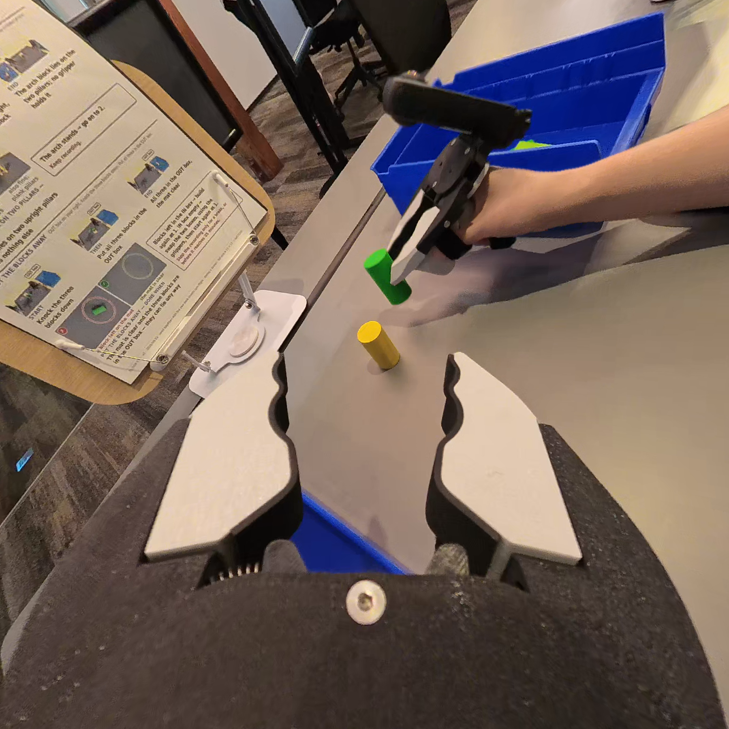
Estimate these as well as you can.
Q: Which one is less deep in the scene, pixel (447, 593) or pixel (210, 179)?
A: Pixel (447, 593).
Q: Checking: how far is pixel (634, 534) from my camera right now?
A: Roughly 6.2 centimetres.
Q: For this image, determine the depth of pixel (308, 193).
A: Roughly 245.9 centimetres.
